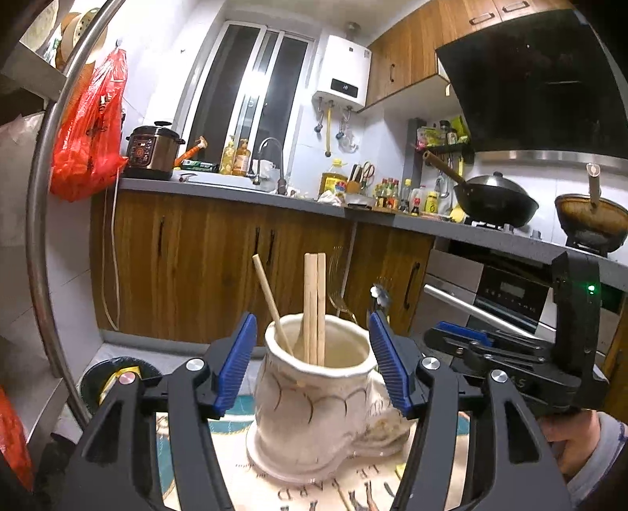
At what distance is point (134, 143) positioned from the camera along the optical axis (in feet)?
2.555

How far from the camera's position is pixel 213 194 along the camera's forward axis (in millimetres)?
861

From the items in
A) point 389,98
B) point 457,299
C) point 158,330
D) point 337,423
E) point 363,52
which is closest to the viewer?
point 337,423

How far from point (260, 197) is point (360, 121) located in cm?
110.8

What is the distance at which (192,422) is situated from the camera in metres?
0.051

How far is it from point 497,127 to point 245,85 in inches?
63.39

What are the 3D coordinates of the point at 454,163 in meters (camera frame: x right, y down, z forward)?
(0.784, -0.516, 1.126)

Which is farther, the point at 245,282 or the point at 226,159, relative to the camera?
the point at 226,159

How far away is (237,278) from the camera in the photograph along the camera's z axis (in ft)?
3.228

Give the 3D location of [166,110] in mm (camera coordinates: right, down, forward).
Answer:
(-858, -853, 1041)

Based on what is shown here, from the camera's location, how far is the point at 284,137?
1604mm

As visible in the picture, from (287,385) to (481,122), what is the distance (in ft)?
4.186

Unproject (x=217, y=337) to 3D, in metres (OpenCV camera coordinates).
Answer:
(-0.442, 0.373, 1.011)

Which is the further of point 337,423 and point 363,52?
point 363,52

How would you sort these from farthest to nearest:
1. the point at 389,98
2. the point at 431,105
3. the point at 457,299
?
the point at 389,98 → the point at 431,105 → the point at 457,299

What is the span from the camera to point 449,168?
630 millimetres

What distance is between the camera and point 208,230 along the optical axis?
904 millimetres

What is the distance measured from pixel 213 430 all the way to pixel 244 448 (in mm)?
38

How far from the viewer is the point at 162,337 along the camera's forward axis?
918 millimetres

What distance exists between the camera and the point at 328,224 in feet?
3.515

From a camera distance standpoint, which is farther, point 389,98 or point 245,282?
point 389,98

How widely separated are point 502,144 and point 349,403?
4.045 ft

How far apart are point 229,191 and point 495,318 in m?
0.943
